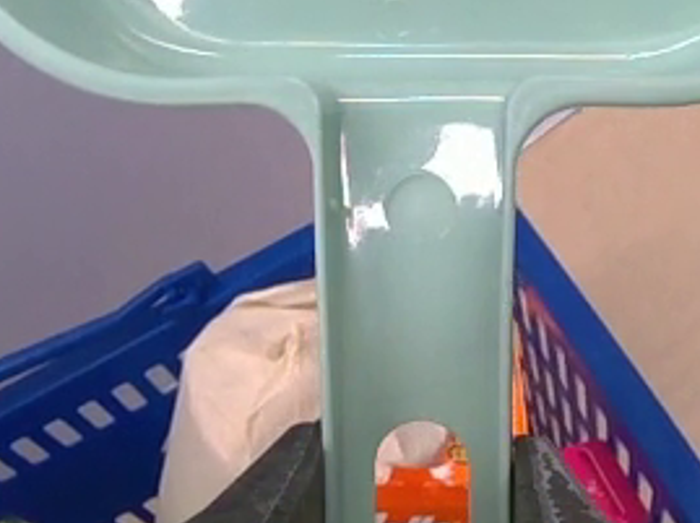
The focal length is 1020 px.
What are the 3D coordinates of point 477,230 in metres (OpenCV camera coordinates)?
(0.017, -0.004, 0.130)

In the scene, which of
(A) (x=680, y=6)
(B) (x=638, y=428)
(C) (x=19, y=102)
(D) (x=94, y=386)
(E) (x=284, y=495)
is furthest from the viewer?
(C) (x=19, y=102)

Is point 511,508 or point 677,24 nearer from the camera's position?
point 511,508

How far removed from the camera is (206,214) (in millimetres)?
616

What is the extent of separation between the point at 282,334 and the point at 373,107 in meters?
0.272

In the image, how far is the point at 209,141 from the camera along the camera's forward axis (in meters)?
0.583

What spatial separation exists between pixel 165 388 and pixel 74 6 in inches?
13.07

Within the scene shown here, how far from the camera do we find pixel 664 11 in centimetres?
14.8

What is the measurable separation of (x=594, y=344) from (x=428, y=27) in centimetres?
24.5

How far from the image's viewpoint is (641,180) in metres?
0.646

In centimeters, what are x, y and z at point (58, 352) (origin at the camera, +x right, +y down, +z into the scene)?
(-11.9, 3.8, 43.5)

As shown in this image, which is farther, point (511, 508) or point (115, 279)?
point (115, 279)

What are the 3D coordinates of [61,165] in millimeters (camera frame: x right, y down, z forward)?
(-146, -49, 541)

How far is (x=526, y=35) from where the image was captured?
0.500 feet

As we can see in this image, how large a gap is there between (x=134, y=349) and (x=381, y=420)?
321 millimetres

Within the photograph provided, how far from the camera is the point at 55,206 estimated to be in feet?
1.825

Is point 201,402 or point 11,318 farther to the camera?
point 11,318

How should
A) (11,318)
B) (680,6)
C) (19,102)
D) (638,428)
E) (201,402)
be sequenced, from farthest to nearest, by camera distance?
1. (11,318)
2. (19,102)
3. (201,402)
4. (638,428)
5. (680,6)

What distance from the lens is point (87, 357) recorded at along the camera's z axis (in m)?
0.441

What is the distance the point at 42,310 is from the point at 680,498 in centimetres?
38.8

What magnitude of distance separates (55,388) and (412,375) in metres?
0.338

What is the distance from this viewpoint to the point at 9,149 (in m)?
0.520

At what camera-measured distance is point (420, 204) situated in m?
0.131
